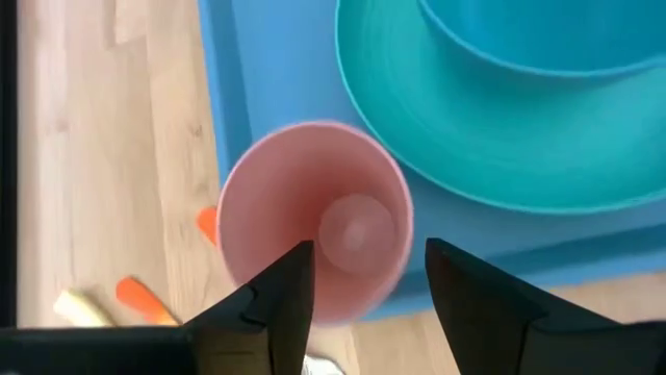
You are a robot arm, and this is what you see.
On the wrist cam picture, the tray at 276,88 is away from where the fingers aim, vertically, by 0.041 m up.
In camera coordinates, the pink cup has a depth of 0.173 m.
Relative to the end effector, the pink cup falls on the left.
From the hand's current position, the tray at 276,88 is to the left.
